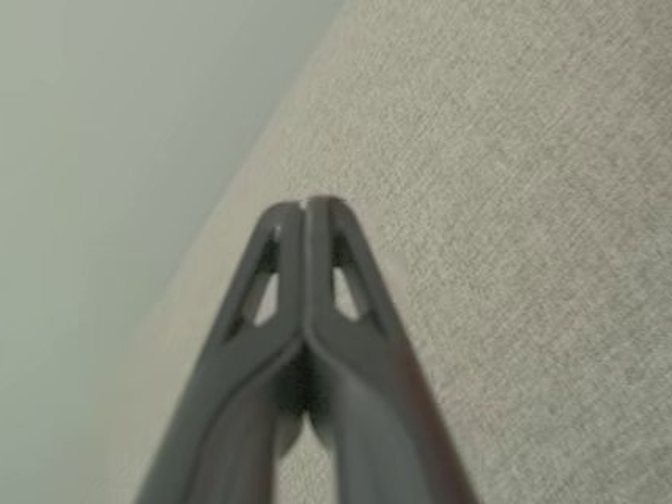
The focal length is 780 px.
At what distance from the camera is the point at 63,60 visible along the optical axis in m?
0.705

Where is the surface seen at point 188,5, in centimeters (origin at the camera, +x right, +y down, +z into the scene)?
(-14.0, -23.1, 69.8)

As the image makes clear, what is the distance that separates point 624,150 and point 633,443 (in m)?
0.071

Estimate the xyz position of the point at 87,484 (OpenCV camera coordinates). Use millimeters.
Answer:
(-169, 157, 529)

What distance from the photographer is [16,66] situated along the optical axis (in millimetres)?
699

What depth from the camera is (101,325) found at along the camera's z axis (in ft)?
3.008

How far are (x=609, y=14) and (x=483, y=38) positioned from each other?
0.055 meters

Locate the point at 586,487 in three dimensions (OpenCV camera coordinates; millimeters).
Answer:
(56, 53, 186)

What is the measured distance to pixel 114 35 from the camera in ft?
2.302

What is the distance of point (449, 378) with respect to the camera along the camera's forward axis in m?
0.232

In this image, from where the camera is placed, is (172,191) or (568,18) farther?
(172,191)

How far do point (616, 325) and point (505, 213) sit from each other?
52 mm

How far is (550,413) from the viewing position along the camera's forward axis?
19.9 cm

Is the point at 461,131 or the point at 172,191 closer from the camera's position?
the point at 461,131

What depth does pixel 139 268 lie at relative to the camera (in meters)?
0.878

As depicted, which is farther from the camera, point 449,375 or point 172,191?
point 172,191

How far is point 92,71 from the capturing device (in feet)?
2.361

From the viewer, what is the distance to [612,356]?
188mm

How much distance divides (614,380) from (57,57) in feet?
2.125

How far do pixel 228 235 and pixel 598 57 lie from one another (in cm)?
26.8

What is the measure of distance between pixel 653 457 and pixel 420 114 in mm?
148
